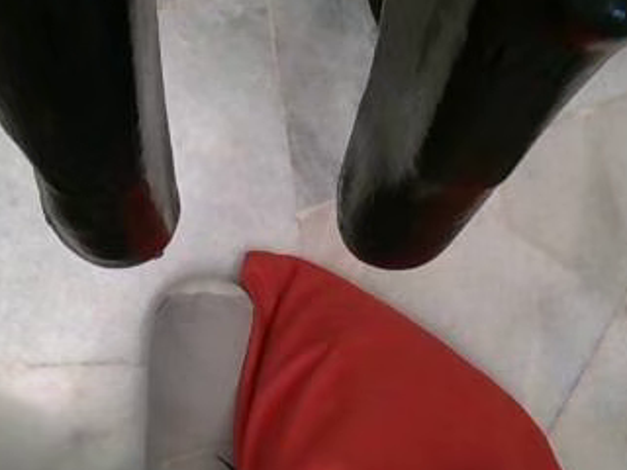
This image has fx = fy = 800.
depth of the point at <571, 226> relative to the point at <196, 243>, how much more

approx. 12.6 centimeters

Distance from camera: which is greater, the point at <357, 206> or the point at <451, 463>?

the point at <451, 463>

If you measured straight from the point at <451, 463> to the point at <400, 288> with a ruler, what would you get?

approx. 27.3 centimeters

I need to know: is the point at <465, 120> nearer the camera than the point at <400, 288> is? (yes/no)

yes

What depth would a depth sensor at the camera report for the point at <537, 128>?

approx. 7.2 centimeters

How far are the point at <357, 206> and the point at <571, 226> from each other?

approx. 67.9 centimeters

